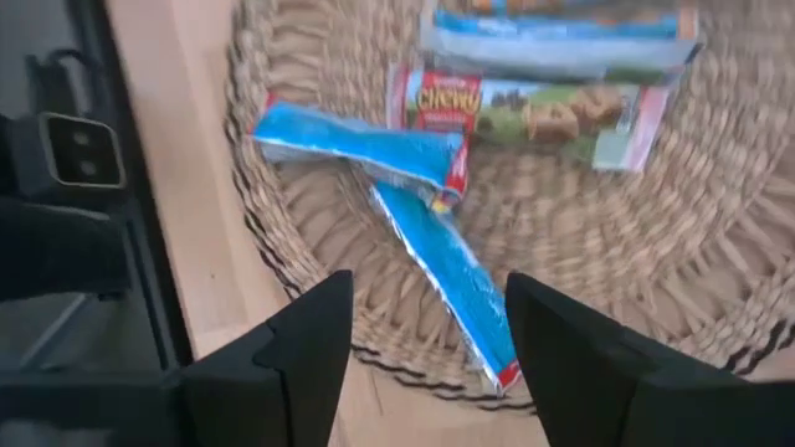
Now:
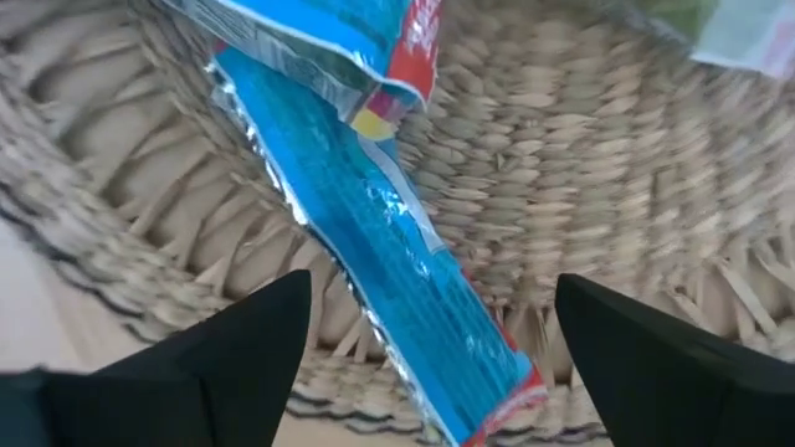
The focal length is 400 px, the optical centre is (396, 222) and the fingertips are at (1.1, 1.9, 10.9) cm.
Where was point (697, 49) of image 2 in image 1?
[592, 163]
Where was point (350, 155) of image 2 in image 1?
[433, 223]
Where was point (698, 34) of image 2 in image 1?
[591, 156]
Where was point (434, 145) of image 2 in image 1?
[475, 219]
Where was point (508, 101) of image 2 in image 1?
[510, 194]
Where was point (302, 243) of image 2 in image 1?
[408, 275]
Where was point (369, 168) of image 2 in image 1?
[441, 228]
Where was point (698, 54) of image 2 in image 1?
[594, 165]
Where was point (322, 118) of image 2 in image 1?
[420, 207]
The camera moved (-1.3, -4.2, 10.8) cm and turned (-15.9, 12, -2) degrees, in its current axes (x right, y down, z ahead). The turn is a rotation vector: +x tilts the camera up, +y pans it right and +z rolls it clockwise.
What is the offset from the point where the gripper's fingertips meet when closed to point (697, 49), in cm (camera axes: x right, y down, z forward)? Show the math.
Match in image 1: (592, 163)
Lens distortion: small
With the camera's turn undone = (592, 163) rotated by (15.9, -12, 2) degrees = (511, 57)
Shift in x = 511 − 697 = -186 px
Pixels from centre = 511 − 396 = 115 px
Depth = (focal length × move right − pixels from centre × move ahead) ÷ shift = (400 × (-1.3) − 115 × 10.8) ÷ (-186) = (-520 − 1242) ÷ (-186) = -1762 ÷ (-186) = 9.5 cm
Right of the camera = (x − centre x) × depth ÷ focal length = (697 − 396) × 9.5 ÷ 400 = 7.1 cm
Down from the camera = (y − centre y) × depth ÷ focal length = (49 − 222) × 9.5 ÷ 400 = -4.1 cm
Offset = (right, down, depth) − fingertips = (7.1, -4.1, 9.5) − (1.1, 1.9, 10.9) = (6.0, -6.0, -1.4) cm
If I closed now, would that point be between the fingertips? no
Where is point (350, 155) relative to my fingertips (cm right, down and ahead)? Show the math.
Match in image 1: (433, 223)
Lens distortion: small
With the camera's turn undone = (433, 223) rotated by (15.9, -12, 2) degrees = (350, 108)
Shift in y = 108 − 155 = -47 px
Pixels from centre = 108 − 222 = -114 px
Depth = (focal length × move down − pixels from centre × move ahead) ÷ shift = (400 × (-4.2) − (-114) × 10.8) ÷ (-47) = (-1680 − (-1231.2)) ÷ (-47) = -448.8 ÷ (-47) = 9.5 cm
Right of the camera = (x − centre x) × depth ÷ focal length = (350 − 396) × 9.5 ÷ 400 = -1.1 cm
Down from the camera = (y − centre y) × depth ÷ focal length = (155 − 222) × 9.5 ÷ 400 = -1.6 cm
Offset = (right, down, depth) − fingertips = (-1.1, -1.6, 9.5) − (1.1, 1.9, 10.9) = (-2.2, -3.5, -1.4) cm
If I closed now, would that point be between the fingertips? no
